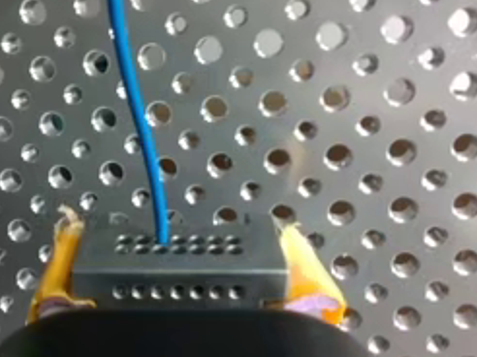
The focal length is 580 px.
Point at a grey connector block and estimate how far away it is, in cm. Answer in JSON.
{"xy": [220, 268], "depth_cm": 11.7}
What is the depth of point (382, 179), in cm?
19.9
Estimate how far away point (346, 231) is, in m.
0.205
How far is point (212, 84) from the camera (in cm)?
20.0
